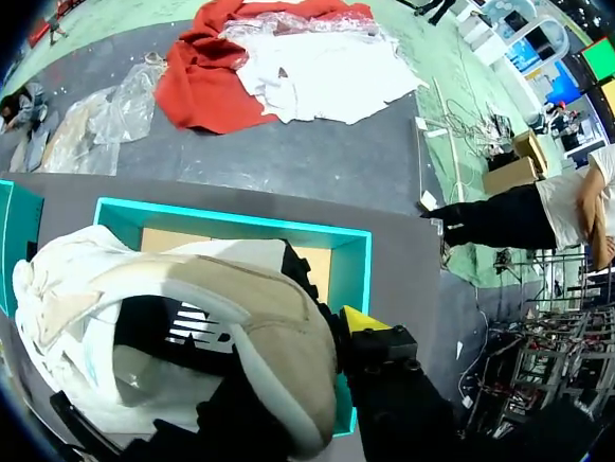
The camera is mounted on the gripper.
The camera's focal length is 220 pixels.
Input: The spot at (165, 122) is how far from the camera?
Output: It's roughly 110.2 cm from the lens.
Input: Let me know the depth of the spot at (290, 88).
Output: Depth: 124.8 cm.
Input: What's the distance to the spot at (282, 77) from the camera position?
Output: 124.4 cm, roughly.
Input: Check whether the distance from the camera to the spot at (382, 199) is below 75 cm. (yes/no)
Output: No.
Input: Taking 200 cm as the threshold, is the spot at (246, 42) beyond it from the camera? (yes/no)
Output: No.
